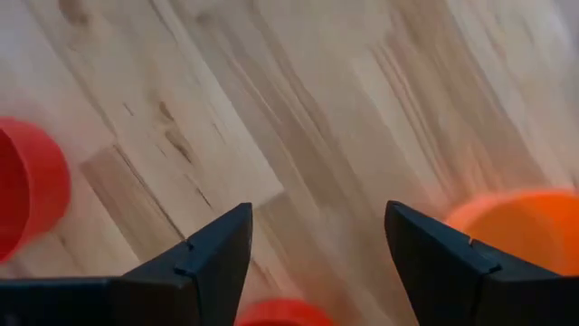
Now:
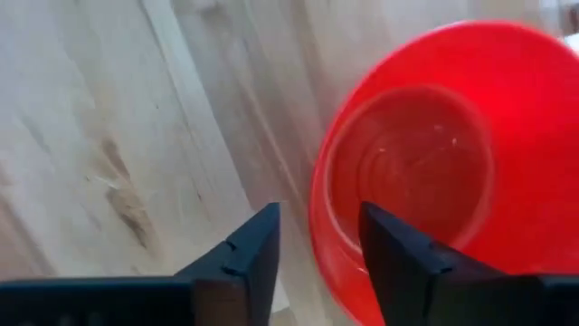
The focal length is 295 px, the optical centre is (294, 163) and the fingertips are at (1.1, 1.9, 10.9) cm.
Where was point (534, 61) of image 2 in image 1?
out of view
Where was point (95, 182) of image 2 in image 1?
[158, 128]
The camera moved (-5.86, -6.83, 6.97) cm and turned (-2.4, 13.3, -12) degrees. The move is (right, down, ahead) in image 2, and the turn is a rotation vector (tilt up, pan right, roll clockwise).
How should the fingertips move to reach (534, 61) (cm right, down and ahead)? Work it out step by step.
In image 1: out of view, so can't triangulate
Depth by eye ~ 10.3 cm
Right of the camera = (x - centre x) * depth / focal length = (534 - 294) * 10.3 / 295 = 8.4 cm
Down from the camera = (y - centre y) * depth / focal length = (61 - 163) * 10.3 / 295 = -3.6 cm
Offset = (right, down, depth) - fingertips = (8.4, -3.6, 10.3) - (1.1, 1.9, 10.9) = (7.3, -5.5, -0.6) cm
Between the fingers? no
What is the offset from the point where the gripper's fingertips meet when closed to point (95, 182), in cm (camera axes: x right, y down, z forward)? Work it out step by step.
In image 1: (158, 128)
Lens distortion: small
With the camera's turn undone = (158, 128) rotated by (2.4, -13.3, 12) degrees = (76, 69)
Shift in y = 69 - 182 = -113 px
Pixels from centre = 69 - 163 = -94 px
Depth = (focal length * move down - pixels from centre * move ahead) / shift = (295 * (-6.83) - (-94) * 6.97) / (-113) = (-2014.85 - (-655.18)) / (-113) = -1359.67 / (-113) = 12.0 cm
Right of the camera = (x - centre x) * depth / focal length = (95 - 294) * 12.0 / 295 = -8.1 cm
Down from the camera = (y - centre y) * depth / focal length = (182 - 163) * 12.0 / 295 = 0.8 cm
Offset = (right, down, depth) - fingertips = (-8.1, 0.8, 12.0) - (1.1, 1.9, 10.9) = (-9.2, -1.1, 1.1) cm
Between the fingers? no
